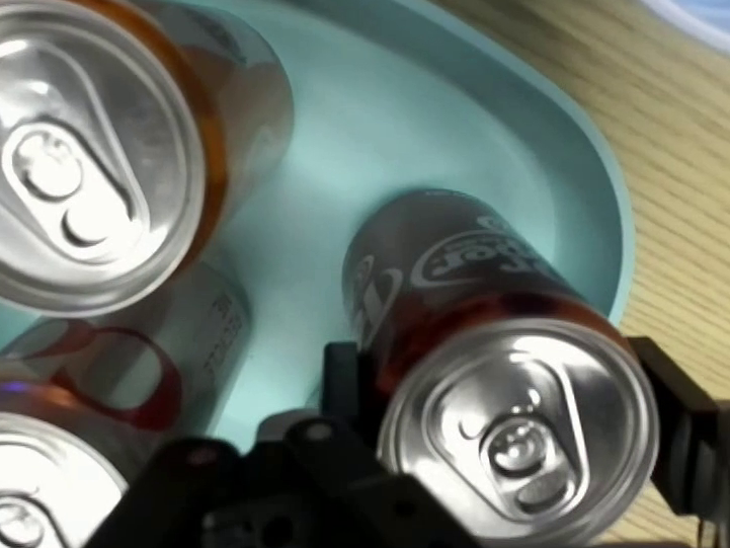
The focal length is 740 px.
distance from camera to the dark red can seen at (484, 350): 13.7cm
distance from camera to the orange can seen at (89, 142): 12.4cm
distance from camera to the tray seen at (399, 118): 22.8cm
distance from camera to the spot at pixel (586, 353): 13.9cm
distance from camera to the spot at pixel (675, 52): 22.2cm
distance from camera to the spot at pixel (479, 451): 14.0cm
